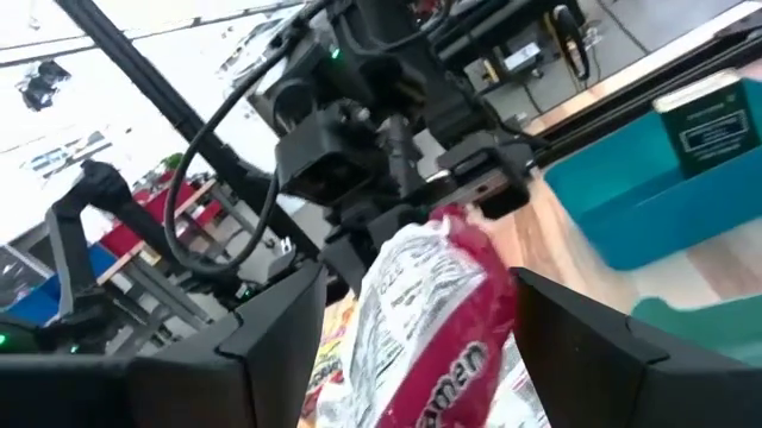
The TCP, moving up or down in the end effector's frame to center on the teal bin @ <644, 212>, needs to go 4.9 cm down.
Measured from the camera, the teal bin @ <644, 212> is 30.7 cm away.
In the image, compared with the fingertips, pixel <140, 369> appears lower.
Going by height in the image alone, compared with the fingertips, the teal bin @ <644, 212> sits higher.
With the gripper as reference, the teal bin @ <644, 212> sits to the right.
